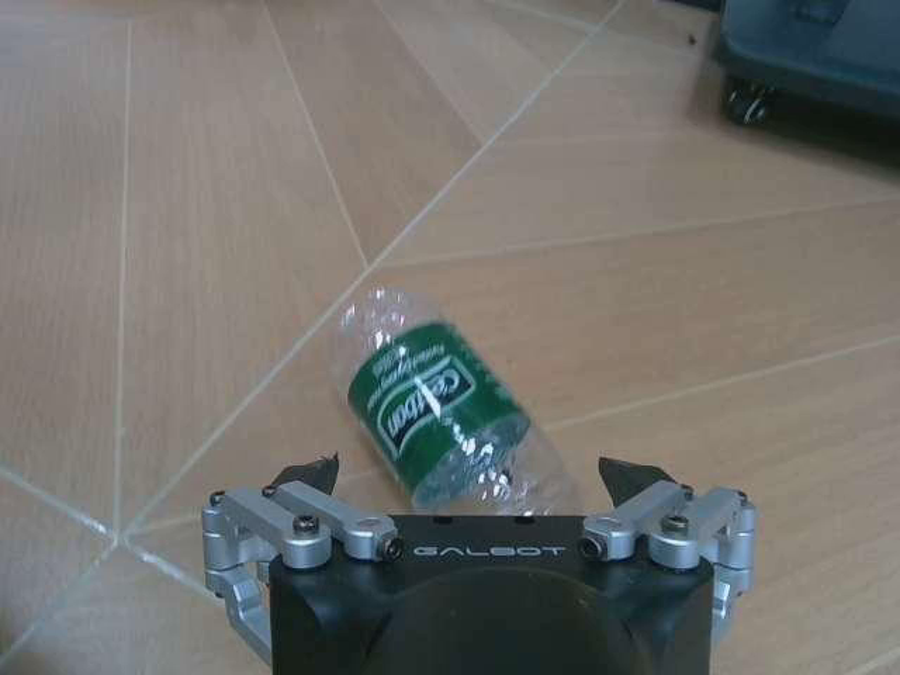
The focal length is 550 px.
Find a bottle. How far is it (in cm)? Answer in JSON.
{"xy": [464, 449], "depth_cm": 22.4}
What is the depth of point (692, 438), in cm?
30.7
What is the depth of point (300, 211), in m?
0.402
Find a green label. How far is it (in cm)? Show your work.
Pixel: (404, 400)
Edges: (392, 343), (463, 447)
Size in the image = sqrt((463 - 392)**2 + (447 - 343)**2) = 126 px
True size ~ 5.6 cm
Distance = focal length * true size / size in the image = 550 * 5.6 / 126 = 24.4 cm
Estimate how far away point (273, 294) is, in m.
0.346
